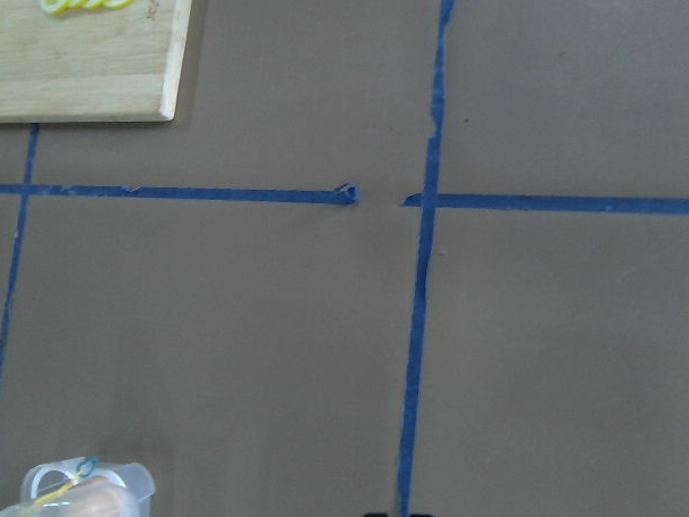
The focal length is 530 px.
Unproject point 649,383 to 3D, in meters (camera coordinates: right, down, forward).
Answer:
(0.180, 0.074, 0.307)

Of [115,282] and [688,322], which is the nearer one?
[688,322]

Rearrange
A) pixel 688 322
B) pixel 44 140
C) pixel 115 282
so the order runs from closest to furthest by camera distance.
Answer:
pixel 688 322
pixel 115 282
pixel 44 140

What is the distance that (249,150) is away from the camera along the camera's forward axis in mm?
424

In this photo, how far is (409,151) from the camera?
376mm

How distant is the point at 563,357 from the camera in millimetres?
325

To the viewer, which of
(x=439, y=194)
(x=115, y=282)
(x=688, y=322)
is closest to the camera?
(x=688, y=322)

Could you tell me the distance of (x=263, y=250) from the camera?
409 millimetres

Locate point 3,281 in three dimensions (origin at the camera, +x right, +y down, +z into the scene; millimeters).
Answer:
(-325, 22, 506)

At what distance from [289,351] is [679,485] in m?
0.259

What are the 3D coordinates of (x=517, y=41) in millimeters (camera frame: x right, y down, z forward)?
(118, -148, 357)

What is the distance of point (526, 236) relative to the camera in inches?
13.41

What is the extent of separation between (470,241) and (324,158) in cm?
12.7

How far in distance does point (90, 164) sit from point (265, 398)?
272 mm

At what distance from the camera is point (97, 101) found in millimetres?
467

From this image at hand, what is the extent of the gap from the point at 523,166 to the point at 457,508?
22.7 cm

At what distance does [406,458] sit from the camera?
0.352 m

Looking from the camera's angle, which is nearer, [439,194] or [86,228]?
[439,194]

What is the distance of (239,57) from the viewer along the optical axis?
1.436 feet

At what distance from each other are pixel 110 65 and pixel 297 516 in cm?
40.5

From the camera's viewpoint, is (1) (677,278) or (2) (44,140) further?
(2) (44,140)

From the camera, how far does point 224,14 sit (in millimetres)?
449

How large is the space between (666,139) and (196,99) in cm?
35.3
